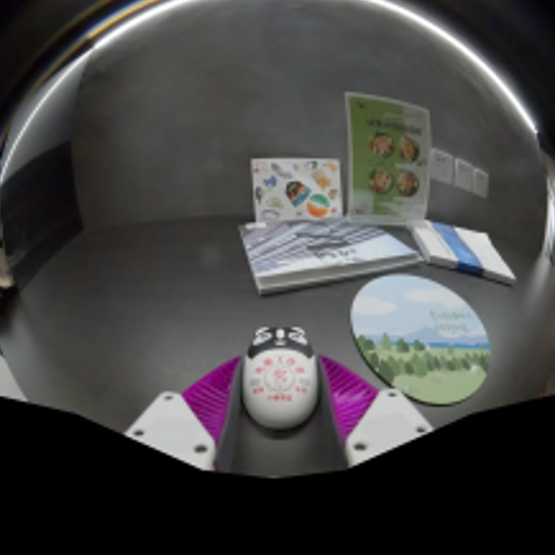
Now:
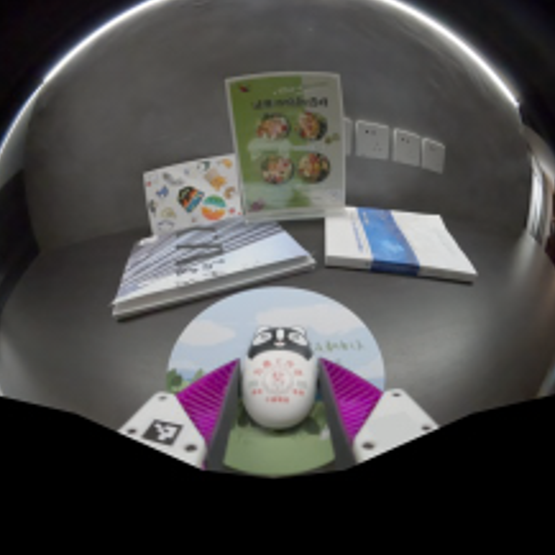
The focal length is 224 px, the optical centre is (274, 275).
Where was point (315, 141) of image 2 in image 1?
[410, 163]
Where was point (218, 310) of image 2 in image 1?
[370, 289]
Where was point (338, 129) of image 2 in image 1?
[426, 155]
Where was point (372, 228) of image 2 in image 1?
[447, 239]
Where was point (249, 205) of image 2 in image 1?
[354, 208]
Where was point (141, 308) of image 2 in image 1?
[290, 284]
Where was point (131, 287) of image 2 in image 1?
[269, 264]
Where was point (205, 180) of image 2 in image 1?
[313, 178]
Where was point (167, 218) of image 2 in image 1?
[273, 208]
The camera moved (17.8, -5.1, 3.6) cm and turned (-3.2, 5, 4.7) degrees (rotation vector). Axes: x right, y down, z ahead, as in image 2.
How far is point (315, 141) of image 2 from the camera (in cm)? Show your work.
Same point in image 1: (410, 163)
Lens distortion: too large to triangulate
Estimated depth: about 36.7 cm
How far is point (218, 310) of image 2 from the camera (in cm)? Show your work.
Same point in image 1: (370, 289)
Lens distortion: too large to triangulate
Estimated depth: about 27.0 cm
